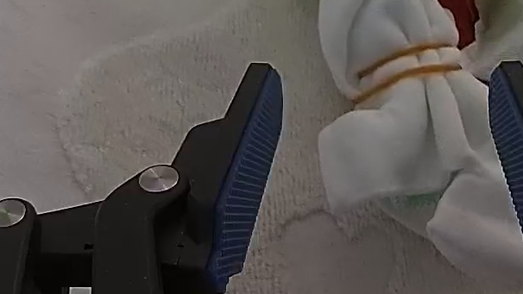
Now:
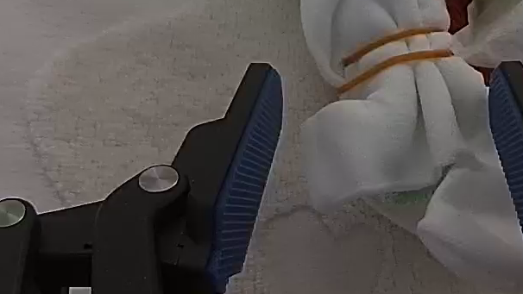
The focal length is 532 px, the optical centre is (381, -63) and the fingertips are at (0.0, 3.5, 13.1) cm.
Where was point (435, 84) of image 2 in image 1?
[444, 96]
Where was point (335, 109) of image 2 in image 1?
[350, 118]
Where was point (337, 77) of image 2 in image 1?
[351, 88]
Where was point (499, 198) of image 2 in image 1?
[501, 201]
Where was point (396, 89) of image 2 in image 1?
[407, 100]
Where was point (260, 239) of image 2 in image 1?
[276, 240]
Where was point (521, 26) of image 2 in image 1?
out of view
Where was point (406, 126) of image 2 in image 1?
[416, 134]
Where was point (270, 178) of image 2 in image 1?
[275, 179]
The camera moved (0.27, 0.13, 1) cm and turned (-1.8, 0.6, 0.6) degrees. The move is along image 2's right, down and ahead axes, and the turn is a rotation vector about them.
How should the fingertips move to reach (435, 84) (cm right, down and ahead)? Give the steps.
Match in image 1: (444, 96)
Lens distortion: small
Corrected for the turn = (444, 96) rotated by (1.8, -0.6, -0.6) degrees = (439, 77)
Disparity in y = 77 - 84 = -7 px, too small to triangulate
Depth ≈ 12.8 cm
Right of the camera ≈ 1.3 cm
Down from the camera ≈ 3.7 cm
Offset = (right, down, depth) - fingertips = (1.3, 3.7, 12.8) - (0.0, 3.5, 13.1) = (1.3, 0.2, -0.3) cm
Would closing now pinch that exact spot? yes
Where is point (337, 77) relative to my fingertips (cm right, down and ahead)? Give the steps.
Match in image 1: (351, 88)
Lens distortion: too large to triangulate
Depth ≈ 13.8 cm
Right of the camera = (x - centre x) * depth / focal length = (337 - 381) * 13.8 / 532 = -1.1 cm
Down from the camera = (y - centre y) * depth / focal length = (77 - (-63)) * 13.8 / 532 = 3.6 cm
Offset = (right, down, depth) - fingertips = (-1.1, 3.6, 13.8) - (0.0, 3.5, 13.1) = (-1.1, 0.1, 0.7) cm
Would closing now pinch that exact spot? maybe
